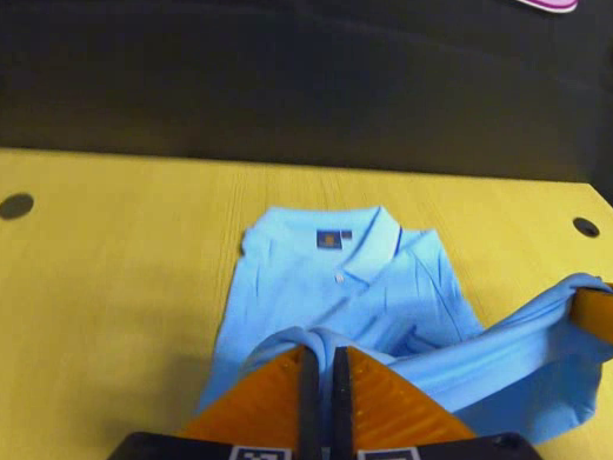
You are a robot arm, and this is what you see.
- Say the depth of the spot at (247, 205).
- around 0.445 m
- Looking at this photo, what's the depth of the spot at (393, 51)?
- around 0.342 m
- How far does the spot at (367, 270) sit from the spot at (393, 51)?
- around 0.261 m
